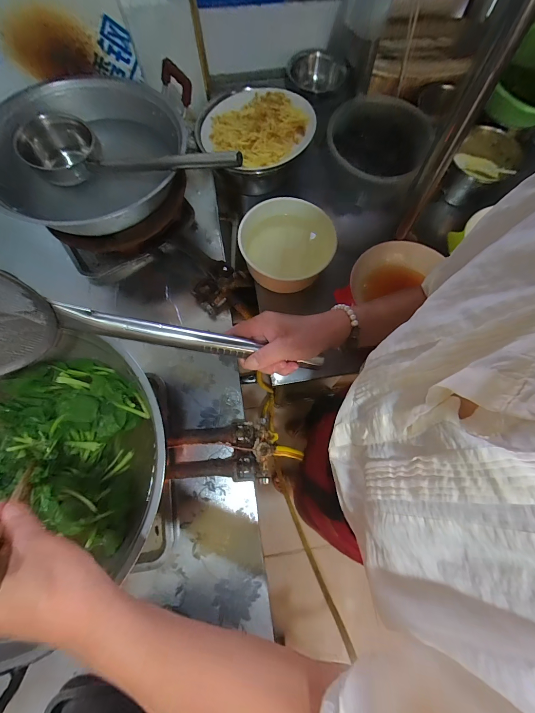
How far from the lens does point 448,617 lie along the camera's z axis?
0.168 metres

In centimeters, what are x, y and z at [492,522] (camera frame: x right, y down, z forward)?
(12.0, 8.8, 15.6)

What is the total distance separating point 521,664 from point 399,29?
1101 millimetres

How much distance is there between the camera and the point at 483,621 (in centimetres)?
15.4

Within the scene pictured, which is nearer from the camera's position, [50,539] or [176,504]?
[50,539]

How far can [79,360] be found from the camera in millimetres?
451

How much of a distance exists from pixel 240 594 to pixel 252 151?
869 millimetres

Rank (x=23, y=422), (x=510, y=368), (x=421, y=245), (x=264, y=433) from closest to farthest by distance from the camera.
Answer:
1. (x=510, y=368)
2. (x=23, y=422)
3. (x=264, y=433)
4. (x=421, y=245)

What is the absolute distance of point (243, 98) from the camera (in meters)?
0.685

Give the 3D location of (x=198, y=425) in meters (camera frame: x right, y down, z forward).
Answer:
(-0.141, 0.140, 0.596)

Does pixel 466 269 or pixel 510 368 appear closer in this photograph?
pixel 510 368

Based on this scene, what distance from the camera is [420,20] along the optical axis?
66.9 cm

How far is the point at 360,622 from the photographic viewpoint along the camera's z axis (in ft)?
3.481

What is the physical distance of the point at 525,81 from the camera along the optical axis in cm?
70.1

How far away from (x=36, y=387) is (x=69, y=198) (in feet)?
1.386

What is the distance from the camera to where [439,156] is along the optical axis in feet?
1.553

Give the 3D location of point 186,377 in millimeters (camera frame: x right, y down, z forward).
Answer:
(-169, 43, 615)

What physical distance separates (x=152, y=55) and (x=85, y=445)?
735 millimetres

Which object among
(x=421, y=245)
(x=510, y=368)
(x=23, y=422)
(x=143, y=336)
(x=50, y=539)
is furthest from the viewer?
(x=421, y=245)

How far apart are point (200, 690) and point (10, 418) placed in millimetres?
425

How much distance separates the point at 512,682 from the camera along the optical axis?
0.129 m

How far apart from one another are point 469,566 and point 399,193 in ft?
2.418
